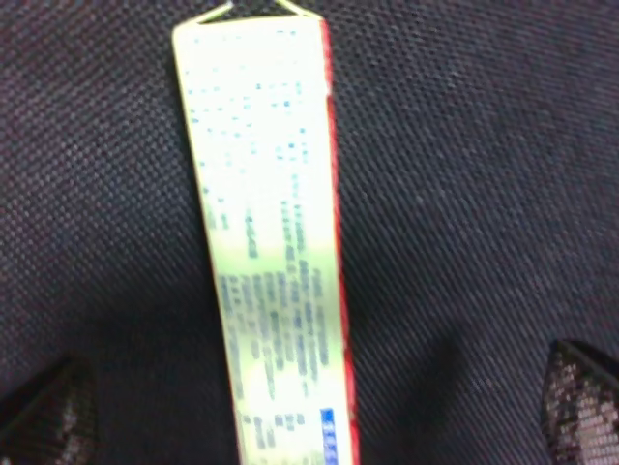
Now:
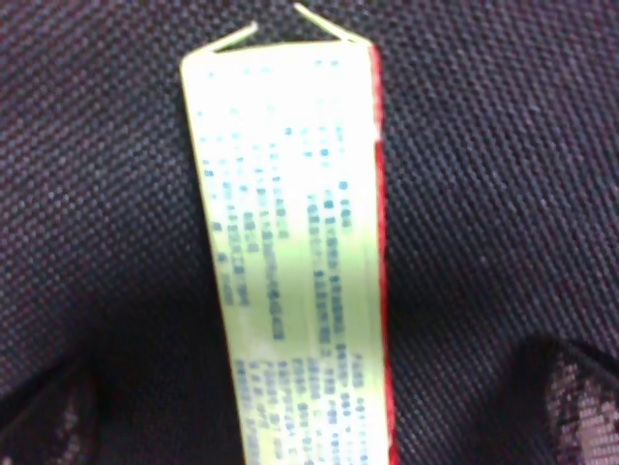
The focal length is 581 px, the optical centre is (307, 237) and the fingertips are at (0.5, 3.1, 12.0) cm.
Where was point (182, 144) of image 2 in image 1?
[171, 102]
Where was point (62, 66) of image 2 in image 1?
[73, 37]
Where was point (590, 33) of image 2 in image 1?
[497, 12]
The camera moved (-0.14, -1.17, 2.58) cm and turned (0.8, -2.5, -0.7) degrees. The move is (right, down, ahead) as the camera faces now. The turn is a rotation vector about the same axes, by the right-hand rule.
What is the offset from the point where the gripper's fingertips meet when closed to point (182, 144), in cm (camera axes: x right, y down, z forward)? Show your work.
Same point in image 1: (171, 102)
Lens distortion: small
With the camera's turn undone = (171, 102) rotated by (-0.8, 2.5, 0.7) degrees = (199, 110)
Shift in y = 110 − 144 = -34 px
Pixels from centre = 110 − 237 = -127 px
Depth = (focal length × move down − pixels from centre × move ahead) / shift = (581 × (-1.17) − (-127) × 2.58) / (-34) = (-679.77 − (-327.66)) / (-34) = -352.11 / (-34) = 10.4 cm
Right of the camera = (x − centre x) × depth / focal length = (182 − 307) × 10.4 / 581 = -2.2 cm
Down from the camera = (y − centre y) × depth / focal length = (144 − 237) × 10.4 / 581 = -1.7 cm
Offset = (right, down, depth) − fingertips = (-2.2, -1.7, 10.4) − (0.5, 3.1, 12.0) = (-2.7, -4.8, -1.6) cm
Between the fingers? no
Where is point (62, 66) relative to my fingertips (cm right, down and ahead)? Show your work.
Same point in image 1: (73, 37)
Lens distortion: small
With the camera's turn undone = (73, 37) rotated by (-0.8, 2.5, 0.7) degrees = (105, 47)
Shift in x = 105 − 62 = 43 px
Pixels from centre = 105 − 307 = -202 px
Depth = (focal length × move right − pixels from centre × move ahead) / shift = (581 × (-0.14) − (-202) × 2.58) / 43 = (-81.34 − (-521.16)) / 43 = 439.82 / 43 = 10.2 cm
Right of the camera = (x − centre x) × depth / focal length = (62 − 307) × 10.2 / 581 = -4.3 cm
Down from the camera = (y − centre y) × depth / focal length = (66 − 237) × 10.2 / 581 = -3.0 cm
Offset = (right, down, depth) − fingertips = (-4.3, -3.0, 10.2) − (0.5, 3.1, 12.0) = (-4.8, -6.1, -1.8) cm
Between the fingers? no
